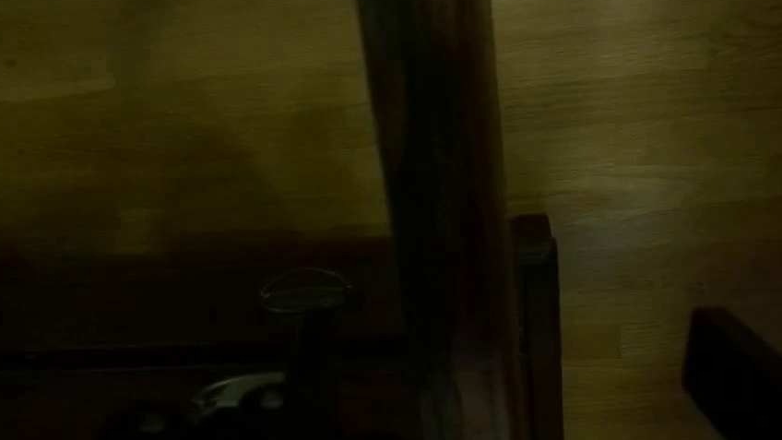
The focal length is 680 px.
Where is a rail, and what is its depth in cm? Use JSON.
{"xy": [442, 124], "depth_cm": 11.7}
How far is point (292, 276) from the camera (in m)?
0.769
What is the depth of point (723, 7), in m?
0.792
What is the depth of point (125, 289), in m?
0.810
